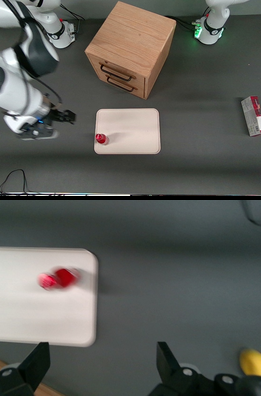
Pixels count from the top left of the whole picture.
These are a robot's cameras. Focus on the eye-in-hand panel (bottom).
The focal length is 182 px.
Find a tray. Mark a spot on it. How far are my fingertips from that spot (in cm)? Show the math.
Where the fingertips would meet: at (100, 345), depth ≈ 15.5 cm
Tray: at (6, 306), depth ≈ 51.2 cm
Forward = object depth − fingertip depth = 51.2 − 15.5 = 35.7 cm
Right of the fingertips ≈ -29.0 cm
Down from the fingertips ≈ 1.4 cm
Straight-line distance = √(forward² + right² + down²) = √(35.7² + (-29.0)² + 1.4²) = 46.0 cm
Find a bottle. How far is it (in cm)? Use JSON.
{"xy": [59, 279], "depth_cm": 44.0}
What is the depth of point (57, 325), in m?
0.510
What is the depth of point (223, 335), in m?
0.488
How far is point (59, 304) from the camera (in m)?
0.506
